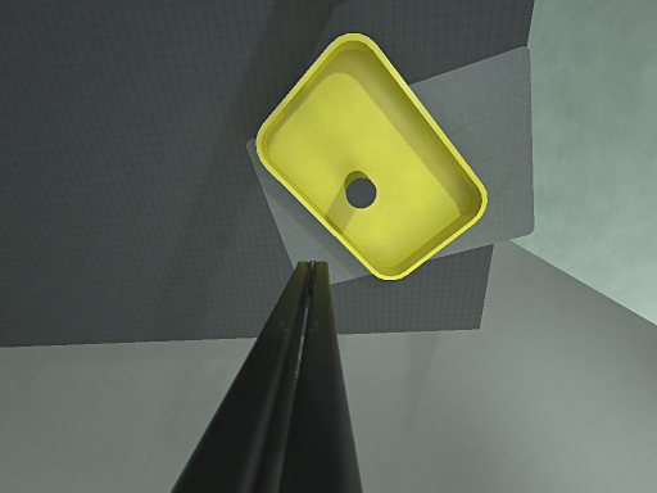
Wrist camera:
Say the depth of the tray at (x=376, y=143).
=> roughly 37.2 centimeters
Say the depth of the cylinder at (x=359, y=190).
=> roughly 31.7 centimeters
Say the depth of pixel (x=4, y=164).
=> roughly 40.3 centimeters
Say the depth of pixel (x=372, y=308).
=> roughly 47.8 centimeters
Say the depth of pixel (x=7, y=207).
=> roughly 42.8 centimeters
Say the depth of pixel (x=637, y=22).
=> roughly 48.5 centimeters
